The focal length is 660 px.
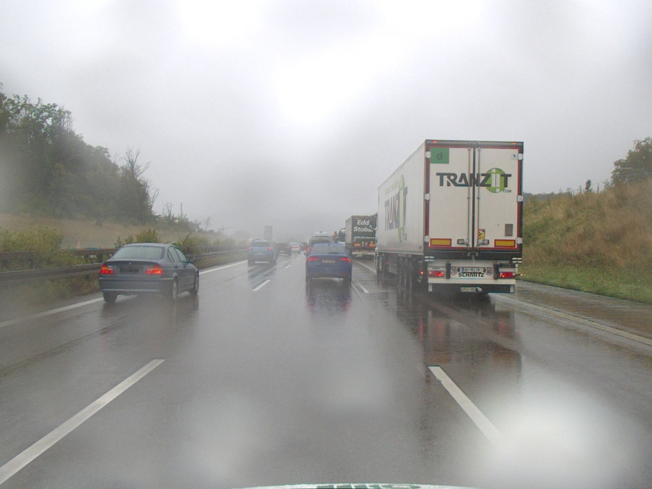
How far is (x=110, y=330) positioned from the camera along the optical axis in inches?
593

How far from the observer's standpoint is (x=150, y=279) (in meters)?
15.1

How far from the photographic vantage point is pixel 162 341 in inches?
597

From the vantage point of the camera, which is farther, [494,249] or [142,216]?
[494,249]

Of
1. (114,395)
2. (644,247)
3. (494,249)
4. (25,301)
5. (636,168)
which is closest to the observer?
(114,395)

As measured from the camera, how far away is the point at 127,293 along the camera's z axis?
595 inches

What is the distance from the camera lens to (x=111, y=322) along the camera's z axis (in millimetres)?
15076

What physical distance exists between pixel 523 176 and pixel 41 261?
1243 centimetres

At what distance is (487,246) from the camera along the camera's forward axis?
17.0 m

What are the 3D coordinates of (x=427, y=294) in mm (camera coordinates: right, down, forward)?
(2610, 1223, 16953)

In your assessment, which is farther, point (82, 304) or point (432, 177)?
point (432, 177)

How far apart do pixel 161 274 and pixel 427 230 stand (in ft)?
22.2

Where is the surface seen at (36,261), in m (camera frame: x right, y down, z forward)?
(-7.17, 0.41, 16.39)

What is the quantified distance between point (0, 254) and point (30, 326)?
12.9ft

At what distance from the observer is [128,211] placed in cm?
1511

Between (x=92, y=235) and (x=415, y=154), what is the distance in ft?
30.3

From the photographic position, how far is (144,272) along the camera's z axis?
15145 millimetres

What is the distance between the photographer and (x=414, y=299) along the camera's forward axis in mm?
16936

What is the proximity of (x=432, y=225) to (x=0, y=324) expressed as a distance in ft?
33.3

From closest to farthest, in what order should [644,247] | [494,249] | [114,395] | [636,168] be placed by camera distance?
[114,395], [494,249], [644,247], [636,168]

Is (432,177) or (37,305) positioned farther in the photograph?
(432,177)

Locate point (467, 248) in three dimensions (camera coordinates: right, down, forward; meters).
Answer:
(3.67, 0.11, 16.97)

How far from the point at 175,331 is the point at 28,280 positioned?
3772 mm
